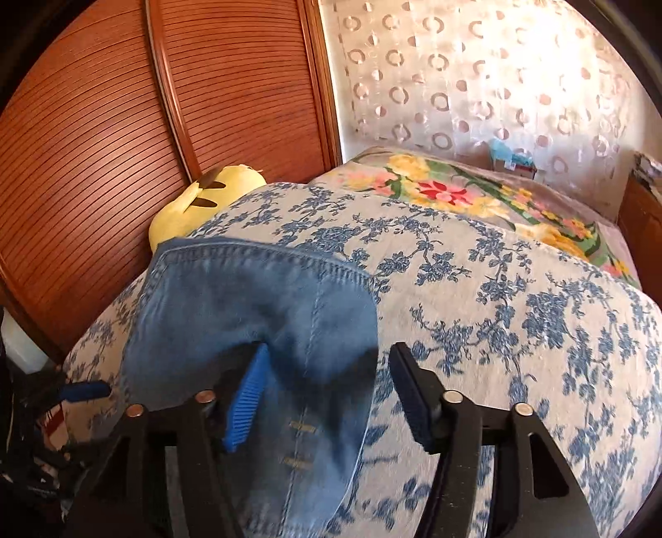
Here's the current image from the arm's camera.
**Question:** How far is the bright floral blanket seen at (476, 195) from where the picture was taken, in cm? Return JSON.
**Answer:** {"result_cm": 82.2}

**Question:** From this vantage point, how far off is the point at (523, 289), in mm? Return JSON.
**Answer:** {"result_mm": 186}

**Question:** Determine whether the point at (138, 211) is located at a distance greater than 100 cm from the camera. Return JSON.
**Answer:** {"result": false}

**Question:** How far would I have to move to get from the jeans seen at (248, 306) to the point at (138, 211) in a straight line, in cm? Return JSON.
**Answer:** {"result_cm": 65.5}

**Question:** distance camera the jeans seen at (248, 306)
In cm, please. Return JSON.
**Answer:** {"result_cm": 13.0}

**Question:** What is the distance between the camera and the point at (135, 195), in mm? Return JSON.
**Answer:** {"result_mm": 507}

